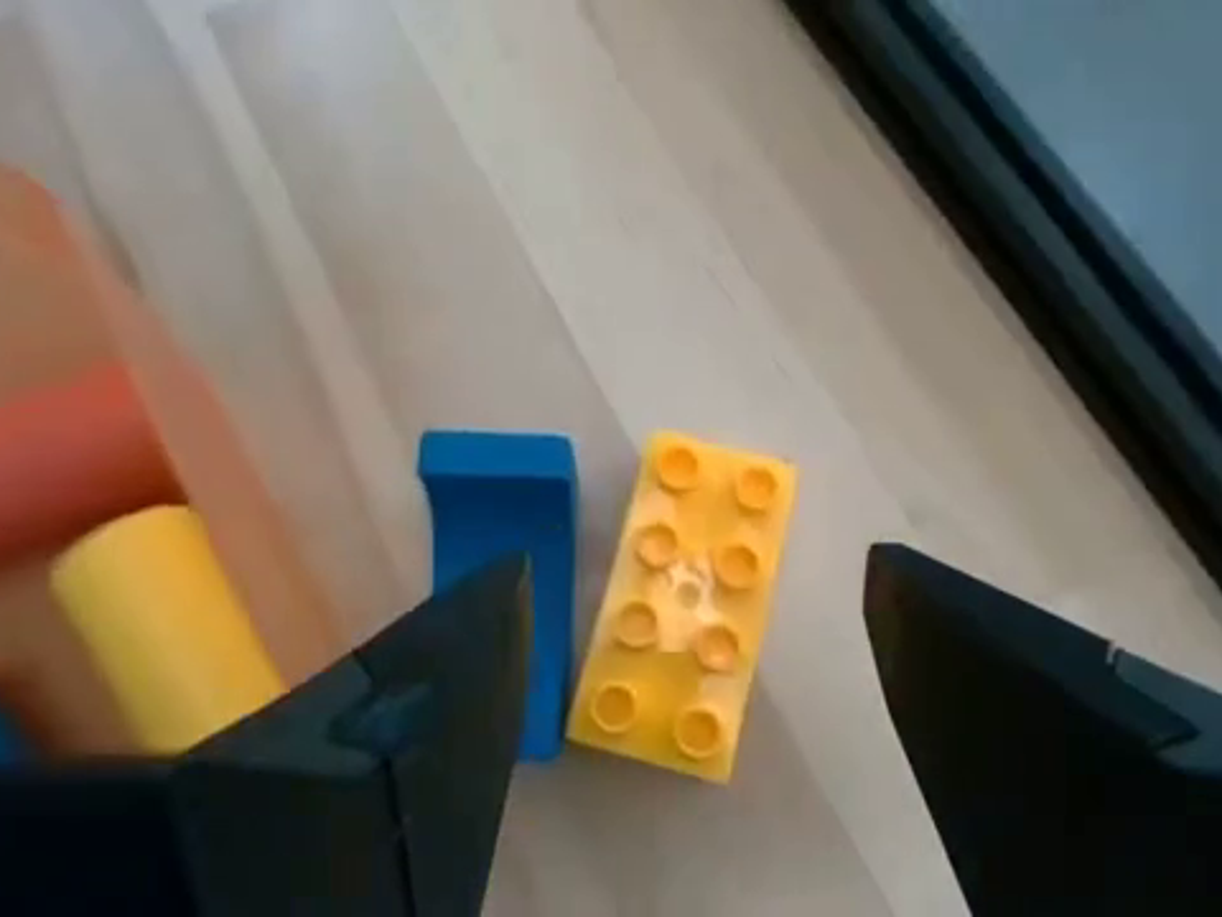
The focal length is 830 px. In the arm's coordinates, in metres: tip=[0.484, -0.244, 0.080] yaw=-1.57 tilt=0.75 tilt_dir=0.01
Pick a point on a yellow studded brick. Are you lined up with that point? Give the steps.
Yellow studded brick: at (688, 599)
Going straight down, the gripper lands at: (679, 668)
Error right in the image ≈ 0.002 m
Error up in the image ≈ 0.013 m
Image right, in the arm's axes = (cos(yaw), sin(yaw)) = (cos(-1.57), sin(-1.57)) = (0.001, -1.000)
Image up, in the arm's axes = (-sin(yaw), cos(yaw)) = (1.000, 0.001)
Move = error right · image right + error up · image up = 0.002 · (0.001, -1.000) + 0.013 · (1.000, 0.001) = (0.013, -0.002) m
New position = tip + move = (0.484, -0.244) + (0.013, -0.002) = (0.497, -0.246) m
Distance to move = √(0.013² + (-0.002)²) = 0.013 m
Lined up (within 0.02 m)? 0.013 < 0.02, so yes
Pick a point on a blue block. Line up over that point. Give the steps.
Blue block: at (500, 508)
Going straight down, the gripper lands at: (679, 668)
Error right in the image ≈ -0.035 m
Error up in the image ≈ 0.029 m
Image right, in the arm's axes = (cos(yaw), sin(yaw)) = (cos(-1.57), sin(-1.57)) = (0.001, -1.000)
Image up, in the arm's axes = (-sin(yaw), cos(yaw)) = (1.000, 0.001)
Move = error right · image right + error up · image up = -0.035 · (0.001, -1.000) + 0.029 · (1.000, 0.001) = (0.029, 0.035) m
New position = tip + move = (0.484, -0.244) + (0.029, 0.035) = (0.513, -0.209) m
Distance to move = √(0.029² + 0.035²) = 0.045 m
Lined up already (within 0.02 m)? 0.045 ≥ 0.02, so no
